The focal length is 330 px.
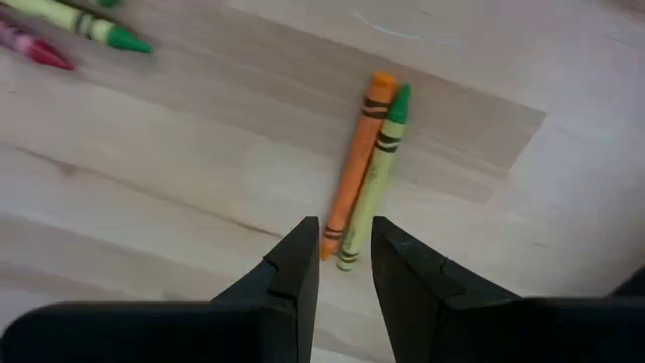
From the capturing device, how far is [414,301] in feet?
0.235

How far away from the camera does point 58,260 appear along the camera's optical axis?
231 millimetres

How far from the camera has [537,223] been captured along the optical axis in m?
0.141

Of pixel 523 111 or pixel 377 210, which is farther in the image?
pixel 377 210

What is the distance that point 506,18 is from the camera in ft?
0.349

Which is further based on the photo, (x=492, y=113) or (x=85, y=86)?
(x=85, y=86)

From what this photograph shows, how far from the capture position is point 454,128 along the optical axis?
0.127 metres

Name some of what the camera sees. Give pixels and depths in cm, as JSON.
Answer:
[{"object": "green crayon", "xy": [375, 172], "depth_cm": 13.5}, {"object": "orange crayon", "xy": [354, 160], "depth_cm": 13.5}]

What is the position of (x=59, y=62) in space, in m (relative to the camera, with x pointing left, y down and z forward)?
(0.117, -0.053, 0.144)

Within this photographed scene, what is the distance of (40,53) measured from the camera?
141mm

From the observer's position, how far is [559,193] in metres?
0.132

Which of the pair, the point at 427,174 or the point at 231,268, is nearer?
the point at 427,174

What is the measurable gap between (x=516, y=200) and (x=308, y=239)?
100 millimetres

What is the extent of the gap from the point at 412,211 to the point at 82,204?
19.1 centimetres

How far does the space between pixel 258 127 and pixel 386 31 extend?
0.215 ft

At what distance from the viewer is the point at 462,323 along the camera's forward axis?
5.4 centimetres

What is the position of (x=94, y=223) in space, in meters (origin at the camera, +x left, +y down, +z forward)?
(0.143, 0.026, 0.202)

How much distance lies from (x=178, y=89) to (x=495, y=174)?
0.139 meters
